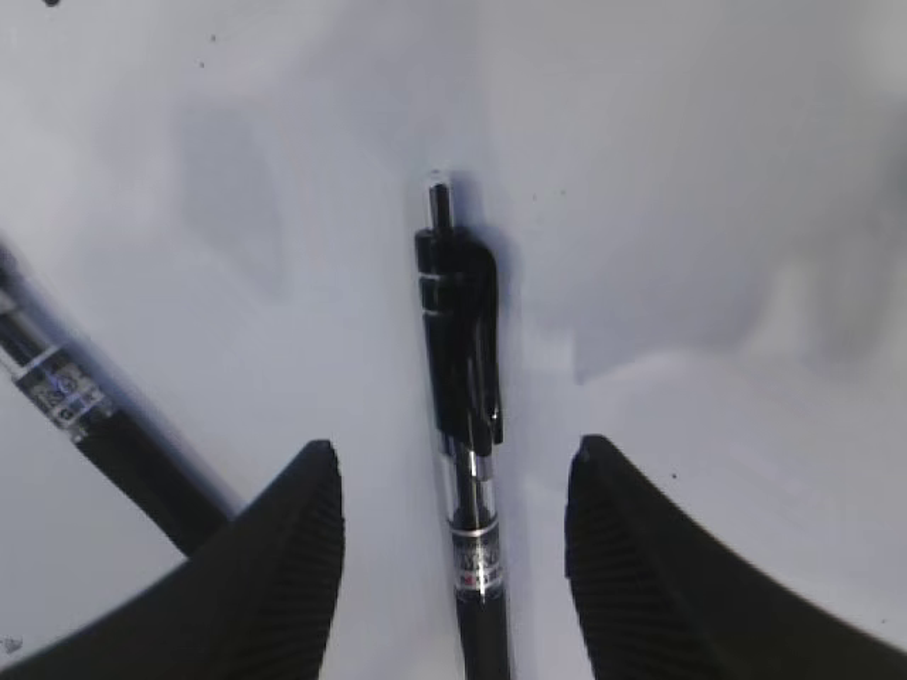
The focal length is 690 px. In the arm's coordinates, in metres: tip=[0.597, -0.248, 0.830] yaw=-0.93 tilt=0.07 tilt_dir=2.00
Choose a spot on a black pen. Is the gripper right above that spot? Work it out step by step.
Black pen: pixel (458, 272)
Where the gripper would land: (454, 393)
Error right in the image ≈ 0.001 m
Error up in the image ≈ 0.024 m
Image right, in the arm's axes = (cos(yaw), sin(yaw)) = (cos(-0.93), sin(-0.93)) = (0.598, -0.802)
Image up, in the arm's axes = (-sin(yaw), cos(yaw)) = (0.802, 0.598)
Move = error right · image right + error up · image up = 0.001 · (0.598, -0.802) + 0.024 · (0.802, 0.598) = (0.020, 0.014) m
Target = tip + move = (0.597, -0.248) + (0.020, 0.014) = (0.617, -0.234) m
Distance to move = √(0.020² + 0.014²) = 0.024 m
Lined up (within 0.02 m)? 0.024 ≥ 0.02, so no
